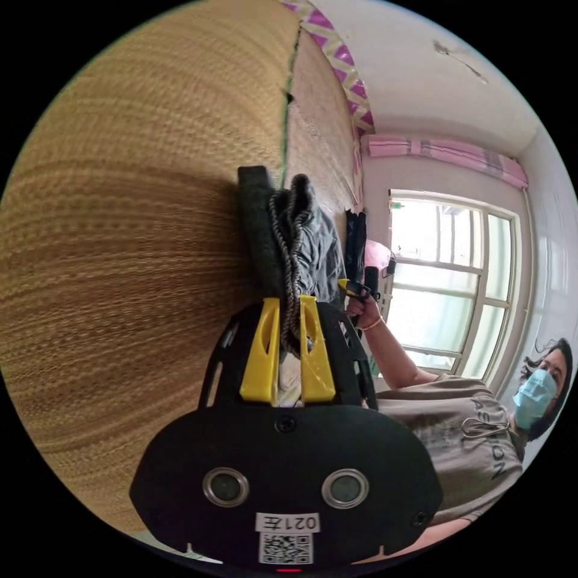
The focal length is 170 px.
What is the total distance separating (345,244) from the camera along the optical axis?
2.794ft

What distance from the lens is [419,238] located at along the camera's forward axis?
1492 millimetres

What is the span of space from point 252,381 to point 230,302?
19.5 cm

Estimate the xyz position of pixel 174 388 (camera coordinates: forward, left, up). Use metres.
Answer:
(0.170, 0.151, -0.123)

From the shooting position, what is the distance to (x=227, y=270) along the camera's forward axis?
0.233 meters

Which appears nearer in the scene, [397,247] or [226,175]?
[226,175]

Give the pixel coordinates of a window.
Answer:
(451,283)

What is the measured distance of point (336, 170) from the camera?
0.658 m

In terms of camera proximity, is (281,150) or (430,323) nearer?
(281,150)

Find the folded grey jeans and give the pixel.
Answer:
(301, 235)

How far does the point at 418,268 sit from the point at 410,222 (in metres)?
0.522

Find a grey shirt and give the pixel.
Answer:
(464, 433)

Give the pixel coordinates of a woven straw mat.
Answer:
(132, 229)

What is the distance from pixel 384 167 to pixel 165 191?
7.020 feet

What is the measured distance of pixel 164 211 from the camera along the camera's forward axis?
5.43 inches

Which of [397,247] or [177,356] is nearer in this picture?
[177,356]

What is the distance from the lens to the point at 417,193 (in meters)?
1.330

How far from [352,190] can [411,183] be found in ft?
3.375

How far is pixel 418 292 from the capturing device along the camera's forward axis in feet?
5.295

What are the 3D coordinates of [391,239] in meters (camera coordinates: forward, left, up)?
(1.559, -1.055, 0.566)

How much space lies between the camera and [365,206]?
160.2 centimetres
